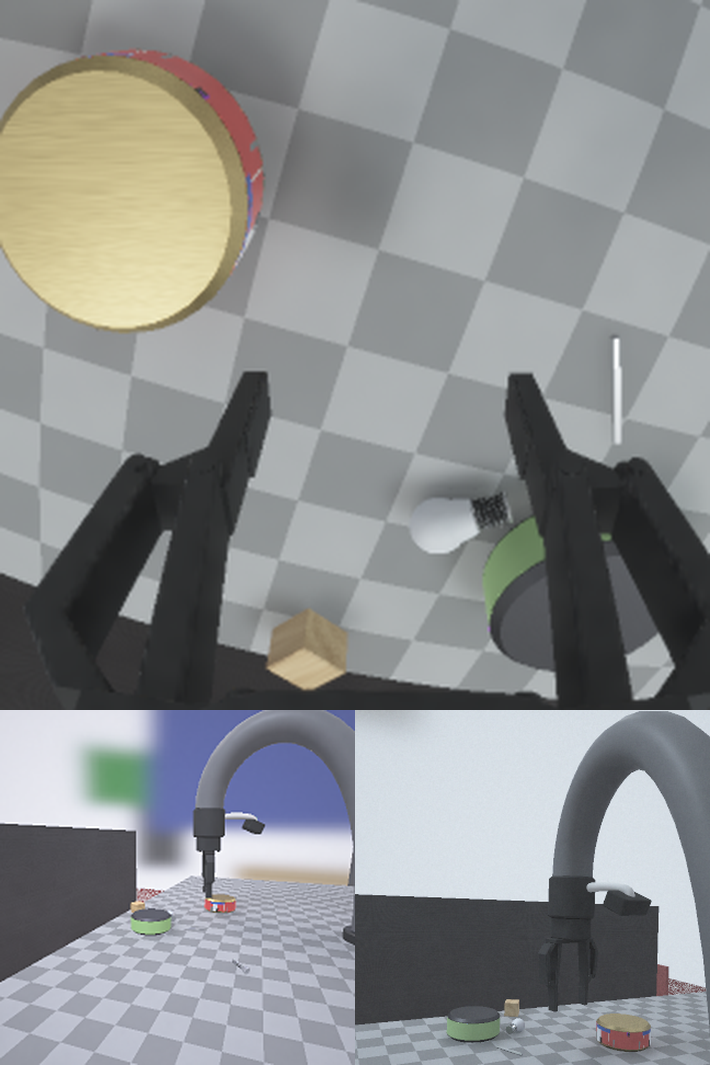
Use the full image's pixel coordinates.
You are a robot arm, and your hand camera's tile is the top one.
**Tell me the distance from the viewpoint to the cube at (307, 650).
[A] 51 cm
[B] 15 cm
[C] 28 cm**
C

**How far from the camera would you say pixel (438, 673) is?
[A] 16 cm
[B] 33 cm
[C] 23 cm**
B

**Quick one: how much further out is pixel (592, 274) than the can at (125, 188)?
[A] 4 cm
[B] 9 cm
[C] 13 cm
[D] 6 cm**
A

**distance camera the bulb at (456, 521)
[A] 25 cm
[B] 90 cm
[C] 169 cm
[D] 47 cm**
A

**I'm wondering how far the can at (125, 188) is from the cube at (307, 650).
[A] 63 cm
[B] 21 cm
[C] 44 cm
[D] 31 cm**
B

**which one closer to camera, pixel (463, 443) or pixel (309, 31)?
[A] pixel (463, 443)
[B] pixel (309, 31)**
B

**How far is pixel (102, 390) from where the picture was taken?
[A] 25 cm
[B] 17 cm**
A

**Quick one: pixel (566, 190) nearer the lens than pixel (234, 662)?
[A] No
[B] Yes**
B

